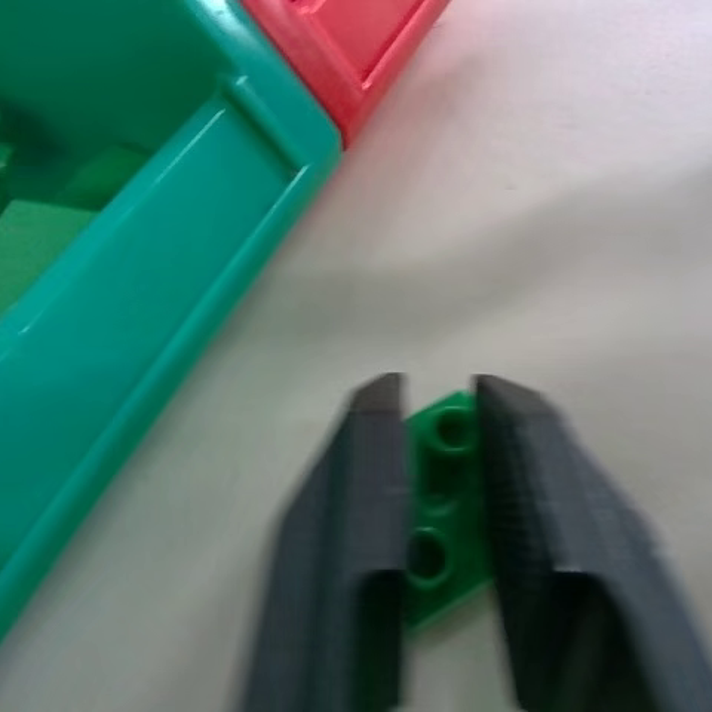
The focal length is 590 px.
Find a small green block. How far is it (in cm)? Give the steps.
Position in the image: (442, 519)
Edge pixels: (447, 609), (451, 394)
Size in the image = √((451 - 447)² + (609 - 394)²) = 215 px
Actual size ≈ 3.3 cm
Depth = focal length × actual size / size in the image = 590 × 3.3 / 215 = 9.1 cm
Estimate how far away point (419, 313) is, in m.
0.12
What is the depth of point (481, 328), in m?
0.12
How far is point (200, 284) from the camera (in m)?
0.10
